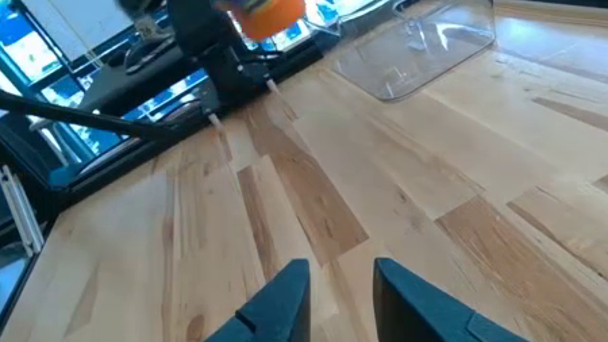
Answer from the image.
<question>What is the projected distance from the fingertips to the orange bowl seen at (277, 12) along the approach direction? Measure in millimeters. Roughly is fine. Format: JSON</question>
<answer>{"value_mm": 327}</answer>
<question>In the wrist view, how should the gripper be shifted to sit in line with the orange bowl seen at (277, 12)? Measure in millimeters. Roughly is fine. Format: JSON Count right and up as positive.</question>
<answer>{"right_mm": -37, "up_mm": 77}</answer>
